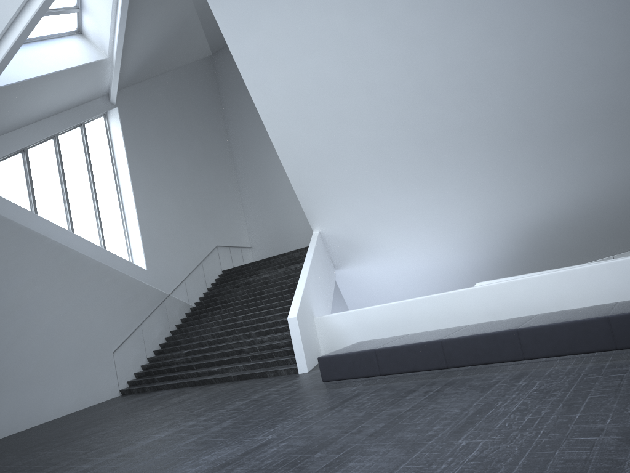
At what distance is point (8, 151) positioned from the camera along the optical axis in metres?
14.3

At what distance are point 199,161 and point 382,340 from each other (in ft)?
53.1

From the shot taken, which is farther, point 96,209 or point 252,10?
point 96,209

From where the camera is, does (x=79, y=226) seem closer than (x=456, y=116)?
No

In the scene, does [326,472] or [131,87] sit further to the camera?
[131,87]

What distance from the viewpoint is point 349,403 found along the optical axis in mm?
7847

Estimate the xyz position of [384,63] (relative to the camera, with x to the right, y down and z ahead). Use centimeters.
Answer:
(148, -368, 1159)

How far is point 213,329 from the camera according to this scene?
17.3m

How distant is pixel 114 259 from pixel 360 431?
1299 cm

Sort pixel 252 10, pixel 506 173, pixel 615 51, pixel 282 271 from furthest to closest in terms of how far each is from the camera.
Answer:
pixel 282 271, pixel 506 173, pixel 252 10, pixel 615 51

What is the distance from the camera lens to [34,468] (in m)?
8.00

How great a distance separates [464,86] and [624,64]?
2.91 metres

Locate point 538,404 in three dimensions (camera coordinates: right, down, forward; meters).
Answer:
(2.33, 1.75, 5.71)

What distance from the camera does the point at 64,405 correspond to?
45.9ft

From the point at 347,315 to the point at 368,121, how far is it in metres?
4.76

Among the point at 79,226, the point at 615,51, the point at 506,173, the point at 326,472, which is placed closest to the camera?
the point at 326,472

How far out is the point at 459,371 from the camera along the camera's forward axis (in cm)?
806

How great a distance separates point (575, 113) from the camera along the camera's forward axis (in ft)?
35.9

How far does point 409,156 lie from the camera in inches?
538

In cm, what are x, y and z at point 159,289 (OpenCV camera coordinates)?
(-540, 183, 1897)

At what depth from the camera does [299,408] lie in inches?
326

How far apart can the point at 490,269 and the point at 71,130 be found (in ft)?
45.4

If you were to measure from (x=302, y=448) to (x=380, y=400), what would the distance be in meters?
1.93
